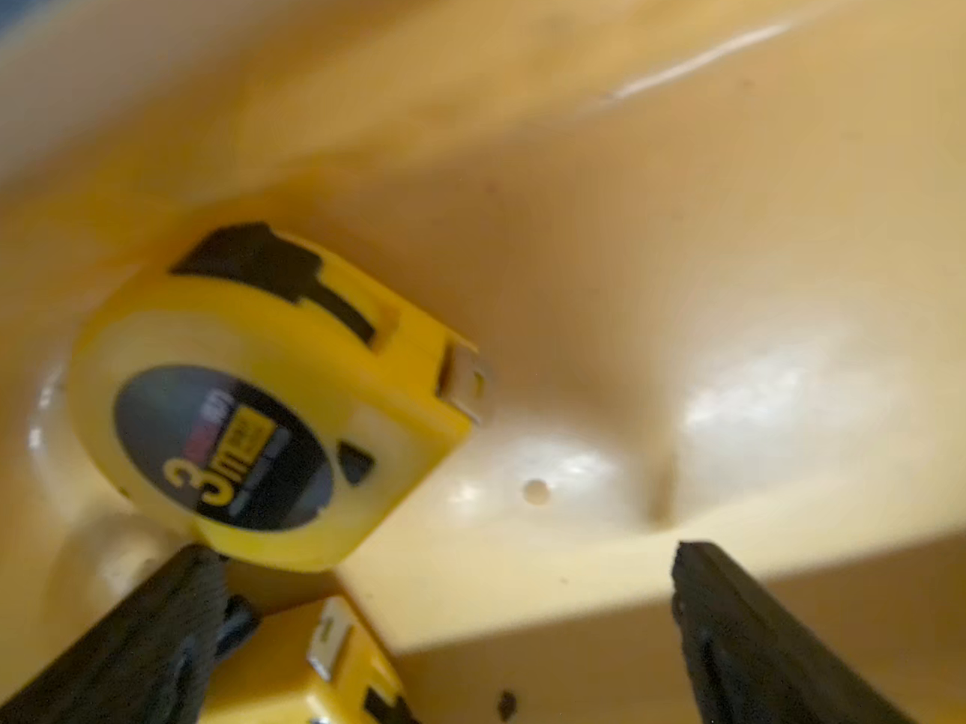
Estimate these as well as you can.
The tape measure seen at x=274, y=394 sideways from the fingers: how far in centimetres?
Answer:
left by 2.4
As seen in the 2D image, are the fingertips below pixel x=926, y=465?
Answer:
yes
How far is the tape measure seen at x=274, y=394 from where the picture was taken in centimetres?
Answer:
7.5
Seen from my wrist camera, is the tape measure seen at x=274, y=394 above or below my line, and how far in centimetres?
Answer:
up by 4.2
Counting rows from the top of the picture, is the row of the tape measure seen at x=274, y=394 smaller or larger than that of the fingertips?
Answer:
smaller
